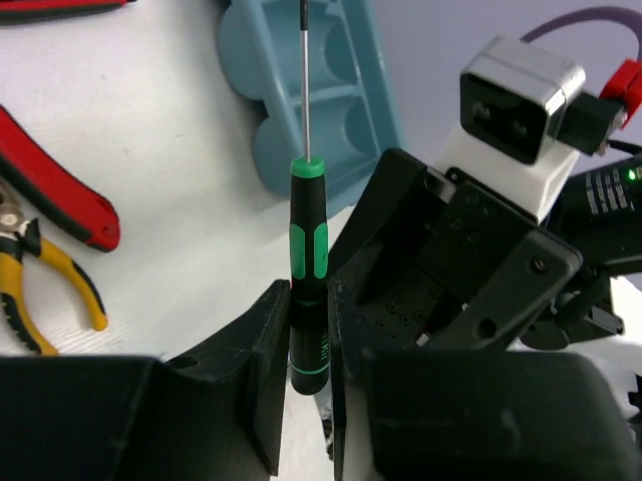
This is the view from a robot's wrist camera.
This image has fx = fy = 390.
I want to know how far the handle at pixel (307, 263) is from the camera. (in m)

0.128 m

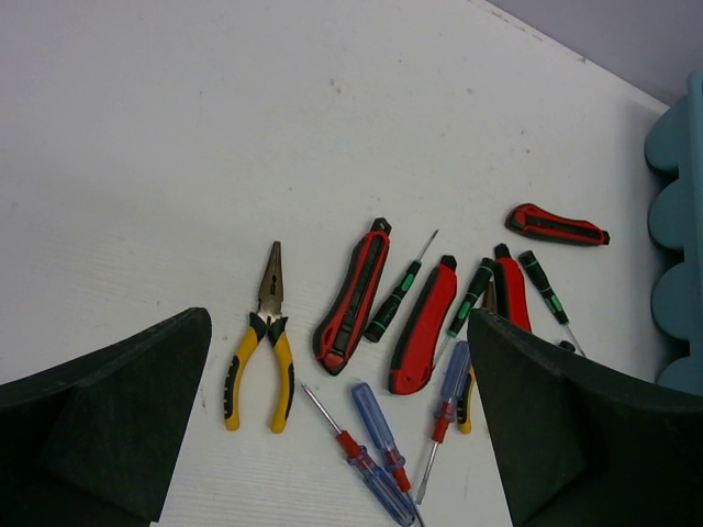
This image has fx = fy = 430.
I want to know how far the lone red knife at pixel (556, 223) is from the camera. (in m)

0.511 m

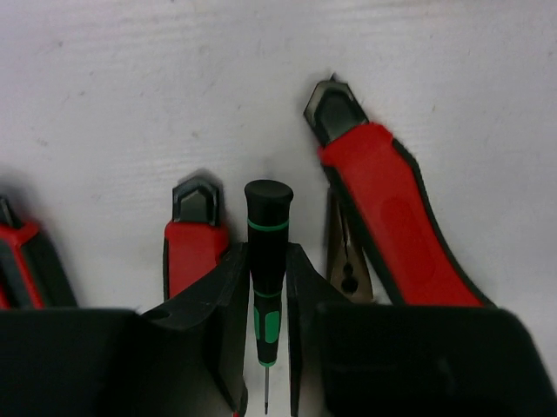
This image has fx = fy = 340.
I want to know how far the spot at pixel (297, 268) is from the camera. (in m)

0.109 m

